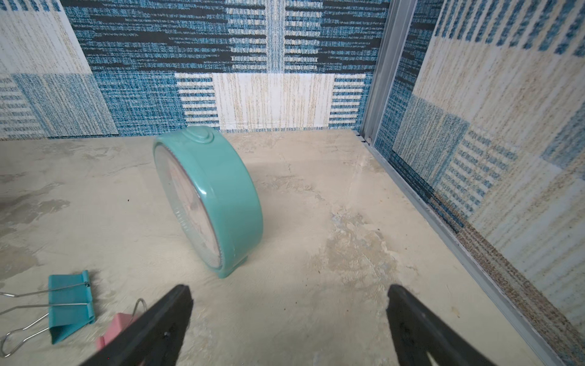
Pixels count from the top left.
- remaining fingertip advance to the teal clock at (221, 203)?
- 0.059 metres.
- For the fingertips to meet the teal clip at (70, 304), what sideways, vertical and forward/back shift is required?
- 0.188 metres left, then 0.078 metres down, then 0.049 metres forward.
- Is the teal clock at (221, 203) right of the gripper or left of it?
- Left.
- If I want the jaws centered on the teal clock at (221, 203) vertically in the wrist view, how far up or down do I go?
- 0.011 metres up.
